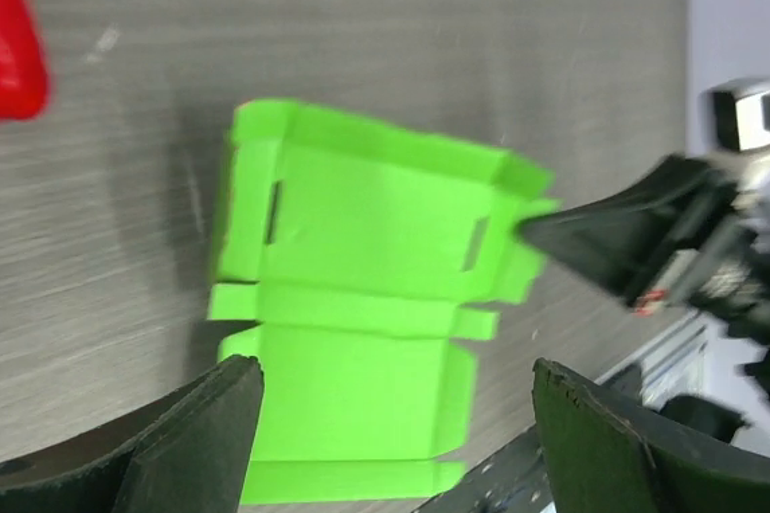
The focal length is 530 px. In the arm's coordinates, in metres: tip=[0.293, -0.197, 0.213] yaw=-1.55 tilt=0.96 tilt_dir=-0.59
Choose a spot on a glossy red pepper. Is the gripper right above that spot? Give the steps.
Glossy red pepper: at (10, 61)
Spot straight below the gripper: (174, 291)
Error right in the picture ≈ -0.073 m
Error up in the picture ≈ 0.103 m
Picture right, in the arm's axes = (cos(yaw), sin(yaw)) = (cos(-1.55), sin(-1.55)) = (0.021, -1.000)
Picture up, in the arm's axes = (-sin(yaw), cos(yaw)) = (1.000, 0.021)
Move = error right × picture right + error up × picture up = -0.073 × (0.021, -1.000) + 0.103 × (1.000, 0.021) = (0.101, 0.075) m
New position = tip + move = (0.293, -0.197) + (0.101, 0.075) = (0.394, -0.122) m
Distance to move = √(0.101² + 0.075²) = 0.126 m
Lined up (within 0.02 m)? 0.126 ≥ 0.02, so no
